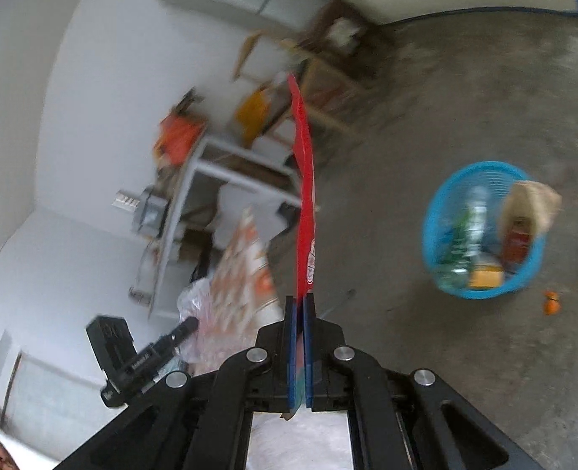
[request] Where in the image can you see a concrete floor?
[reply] (x=489, y=88)
